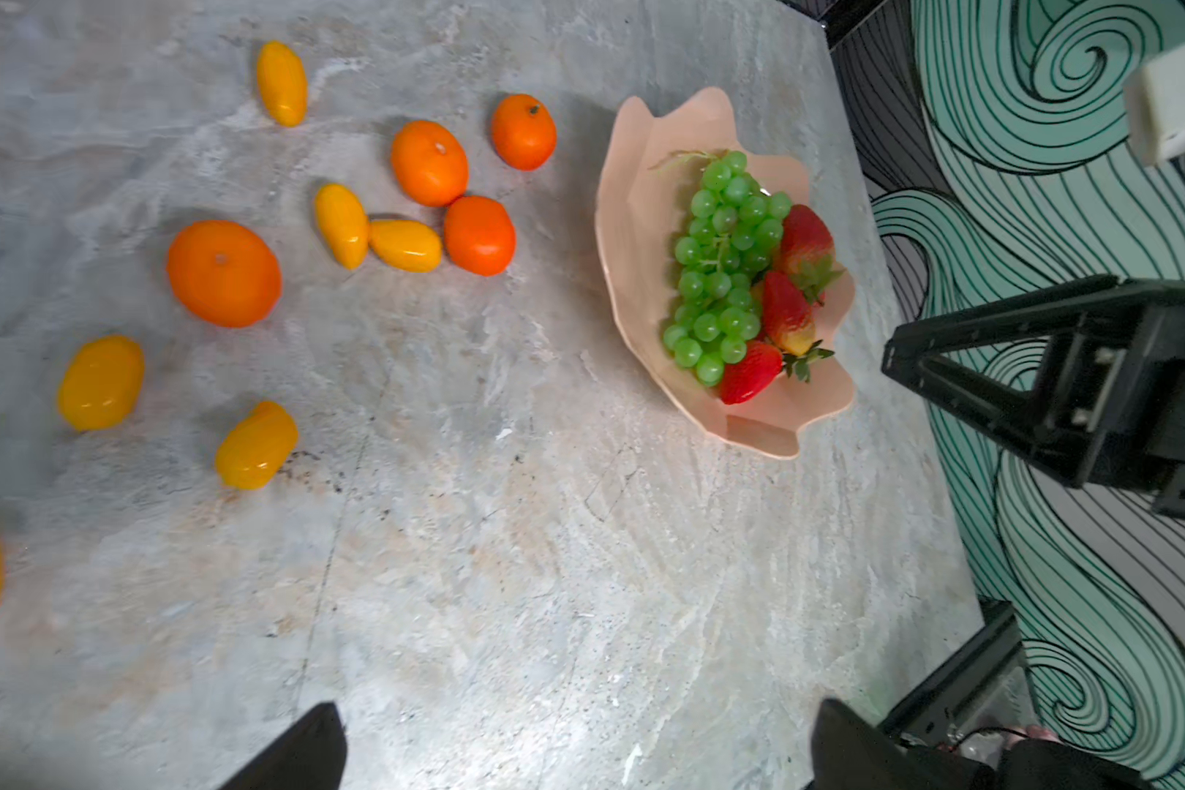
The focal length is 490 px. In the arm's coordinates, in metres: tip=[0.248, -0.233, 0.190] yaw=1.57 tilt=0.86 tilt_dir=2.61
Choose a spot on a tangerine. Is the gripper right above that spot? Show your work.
Tangerine: at (222, 264)
Going straight down, the gripper lands at: (397, 630)
Error right in the picture ≈ -0.090 m
Error up in the picture ≈ 0.148 m
Picture right, in the arm's axes = (cos(yaw), sin(yaw)) = (cos(1.57), sin(1.57)) = (0.001, 1.000)
Picture up, in the arm's axes = (-sin(yaw), cos(yaw)) = (-1.000, 0.001)
Move = error right × picture right + error up × picture up = -0.090 × (0.001, 1.000) + 0.148 × (-1.000, 0.001) = (-0.148, -0.090) m
New position = tip + move = (0.248, -0.233) + (-0.148, -0.090) = (0.100, -0.323) m
Distance to move = √((-0.148)² + (-0.090)²) = 0.173 m
Lined up (within 0.02 m)? 0.173 ≥ 0.02, so no
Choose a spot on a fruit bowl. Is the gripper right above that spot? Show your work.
Fruit bowl: at (646, 191)
Going straight down, the gripper lands at: (397, 630)
Error right in the picture ≈ 0.145 m
Error up in the picture ≈ 0.278 m
Picture right, in the arm's axes = (cos(yaw), sin(yaw)) = (cos(1.57), sin(1.57)) = (0.001, 1.000)
Picture up, in the arm's axes = (-sin(yaw), cos(yaw)) = (-1.000, 0.001)
Move = error right × picture right + error up × picture up = 0.145 × (0.001, 1.000) + 0.278 × (-1.000, 0.001) = (-0.278, 0.145) m
New position = tip + move = (0.248, -0.233) + (-0.278, 0.145) = (-0.030, -0.088) m
Distance to move = √((-0.278)² + 0.145²) = 0.314 m
Lined up (within 0.02 m)? 0.314 ≥ 0.02, so no
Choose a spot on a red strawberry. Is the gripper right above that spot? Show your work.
Red strawberry: at (753, 371)
Going straight down, the gripper lands at: (397, 630)
Error right in the picture ≈ 0.219 m
Error up in the picture ≈ 0.154 m
Picture right, in the arm's axes = (cos(yaw), sin(yaw)) = (cos(1.57), sin(1.57)) = (0.001, 1.000)
Picture up, in the arm's axes = (-sin(yaw), cos(yaw)) = (-1.000, 0.001)
Move = error right × picture right + error up × picture up = 0.219 × (0.001, 1.000) + 0.154 × (-1.000, 0.001) = (-0.154, 0.219) m
New position = tip + move = (0.248, -0.233) + (-0.154, 0.219) = (0.094, -0.014) m
Distance to move = √((-0.154)² + 0.219²) = 0.268 m
Lined up (within 0.02 m)? 0.268 ≥ 0.02, so no
